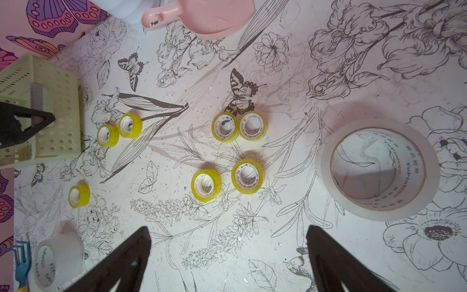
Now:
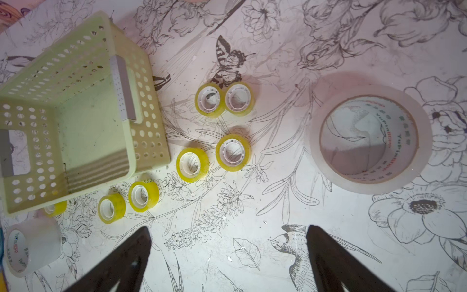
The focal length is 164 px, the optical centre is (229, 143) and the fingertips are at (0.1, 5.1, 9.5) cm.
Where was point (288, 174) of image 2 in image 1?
[301, 197]
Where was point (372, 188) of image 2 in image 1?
[384, 215]
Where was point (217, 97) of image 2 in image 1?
[232, 124]
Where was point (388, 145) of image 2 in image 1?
[398, 171]
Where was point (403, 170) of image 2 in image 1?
[414, 198]
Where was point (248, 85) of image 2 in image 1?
[260, 113]
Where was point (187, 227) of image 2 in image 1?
[204, 246]
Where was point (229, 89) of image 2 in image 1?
[243, 118]
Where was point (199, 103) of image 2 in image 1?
[215, 129]
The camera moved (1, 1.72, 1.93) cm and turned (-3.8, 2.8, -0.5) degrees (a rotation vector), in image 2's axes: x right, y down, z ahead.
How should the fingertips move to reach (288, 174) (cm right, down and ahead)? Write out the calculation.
Match in image 1: (301, 197)
Lens distortion: small, but non-square pixels can throw off triangulation
Depth ≈ 22.0 cm
Right of the camera ≈ 8.0 cm
Down from the camera ≈ 3.9 cm
From the fingertips = (right, down, depth) - fingertips = (8.0, 3.9, 22.0) - (0.1, 5.1, 9.5) = (7.9, -1.2, 12.5) cm
Between the fingers? no
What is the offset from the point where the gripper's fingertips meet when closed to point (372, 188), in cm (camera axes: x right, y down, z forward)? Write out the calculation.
Match in image 1: (384, 215)
Lens distortion: small, but non-square pixels can throw off triangulation
Depth ≈ 15.6 cm
Right of the camera ≈ 13.7 cm
Down from the camera ≈ 4.0 cm
From the fingertips = (right, down, depth) - fingertips = (13.7, 4.0, 15.6) - (0.1, 5.1, 9.5) = (13.6, -1.1, 6.1) cm
Between the fingers? no
